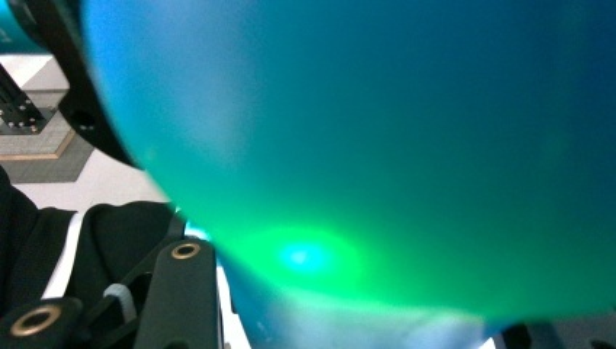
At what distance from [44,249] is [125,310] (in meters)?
0.325

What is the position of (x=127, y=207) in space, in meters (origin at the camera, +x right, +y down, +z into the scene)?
(-0.215, 0.040, 0.375)

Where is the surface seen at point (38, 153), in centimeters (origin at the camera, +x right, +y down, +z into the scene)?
(-116.5, -8.9, 135.6)

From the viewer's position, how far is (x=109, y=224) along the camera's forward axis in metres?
0.352

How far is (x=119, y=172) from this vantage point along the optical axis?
1271 millimetres

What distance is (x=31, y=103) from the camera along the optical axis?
59.62 inches

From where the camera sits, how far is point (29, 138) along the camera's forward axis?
4.677 ft

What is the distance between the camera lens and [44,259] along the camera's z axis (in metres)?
0.301

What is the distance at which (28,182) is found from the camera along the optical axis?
1235 millimetres

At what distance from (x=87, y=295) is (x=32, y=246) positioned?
0.254 ft

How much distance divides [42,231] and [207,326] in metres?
0.371

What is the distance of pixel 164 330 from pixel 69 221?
378 millimetres

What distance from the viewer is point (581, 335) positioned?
62mm

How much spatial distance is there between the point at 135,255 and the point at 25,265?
3.50 inches

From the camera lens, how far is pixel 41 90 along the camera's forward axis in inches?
67.56

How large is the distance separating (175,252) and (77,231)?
0.345 metres

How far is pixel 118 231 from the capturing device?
346 millimetres

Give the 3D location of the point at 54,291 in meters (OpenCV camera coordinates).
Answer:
(-0.226, 0.105, 0.280)
